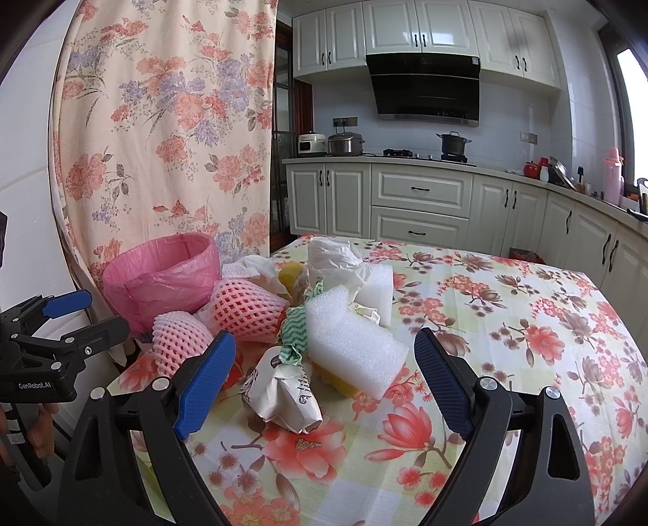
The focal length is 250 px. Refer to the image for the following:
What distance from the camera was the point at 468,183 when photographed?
1423 mm

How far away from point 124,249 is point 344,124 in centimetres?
228.7

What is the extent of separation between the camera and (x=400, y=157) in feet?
5.438

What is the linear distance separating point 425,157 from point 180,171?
5.381 feet

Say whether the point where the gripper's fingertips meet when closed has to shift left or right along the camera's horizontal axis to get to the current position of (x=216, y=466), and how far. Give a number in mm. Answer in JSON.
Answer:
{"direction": "left", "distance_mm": 97}

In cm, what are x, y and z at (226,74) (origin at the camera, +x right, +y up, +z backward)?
(-29.4, 57.3, -53.4)

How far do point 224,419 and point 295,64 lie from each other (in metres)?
2.620

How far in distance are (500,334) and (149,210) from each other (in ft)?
2.392

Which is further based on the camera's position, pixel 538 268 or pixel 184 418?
pixel 538 268

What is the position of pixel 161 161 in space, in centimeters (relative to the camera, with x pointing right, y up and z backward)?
(-39.6, 25.6, -47.0)

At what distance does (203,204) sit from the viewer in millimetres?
606

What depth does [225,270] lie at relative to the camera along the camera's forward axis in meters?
0.282

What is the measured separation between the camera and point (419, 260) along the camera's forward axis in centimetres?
49.4

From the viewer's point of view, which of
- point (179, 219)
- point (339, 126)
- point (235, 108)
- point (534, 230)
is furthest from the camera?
point (339, 126)

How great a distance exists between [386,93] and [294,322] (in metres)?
2.183

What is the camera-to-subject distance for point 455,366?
8.1 centimetres

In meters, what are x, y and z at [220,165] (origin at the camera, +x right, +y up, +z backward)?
(-0.302, 0.296, -0.635)

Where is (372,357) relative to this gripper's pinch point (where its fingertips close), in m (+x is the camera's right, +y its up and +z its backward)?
(0.038, -0.038, -0.067)

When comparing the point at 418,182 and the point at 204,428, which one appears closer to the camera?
the point at 204,428

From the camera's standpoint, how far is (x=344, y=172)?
182.5cm

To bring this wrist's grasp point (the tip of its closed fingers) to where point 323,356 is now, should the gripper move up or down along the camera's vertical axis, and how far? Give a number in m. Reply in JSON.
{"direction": "down", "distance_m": 0.039}

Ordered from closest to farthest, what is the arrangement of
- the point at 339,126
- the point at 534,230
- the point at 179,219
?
the point at 179,219, the point at 534,230, the point at 339,126

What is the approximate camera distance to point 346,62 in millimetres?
1569

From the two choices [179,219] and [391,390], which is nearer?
[391,390]

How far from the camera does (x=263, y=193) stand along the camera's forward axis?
31.95 inches

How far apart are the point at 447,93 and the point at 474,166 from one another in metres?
0.732

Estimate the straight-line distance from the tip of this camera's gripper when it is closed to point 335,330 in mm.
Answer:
84
